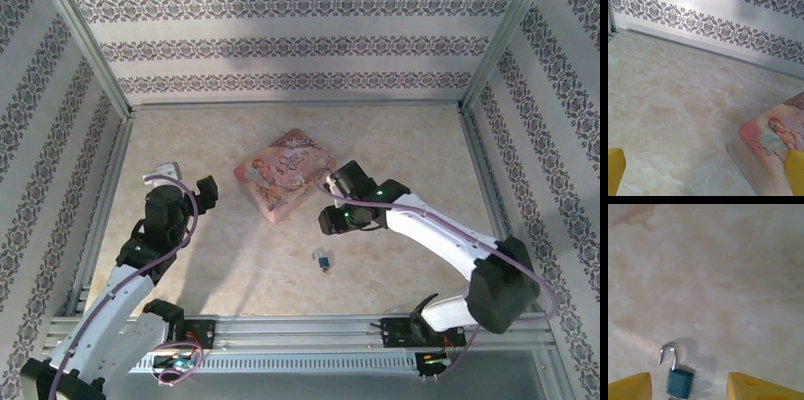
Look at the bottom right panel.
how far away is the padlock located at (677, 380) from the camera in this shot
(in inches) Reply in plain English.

I'd estimate 8.1 inches.

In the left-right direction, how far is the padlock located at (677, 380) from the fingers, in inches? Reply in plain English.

My estimate is 0.4 inches to the left.

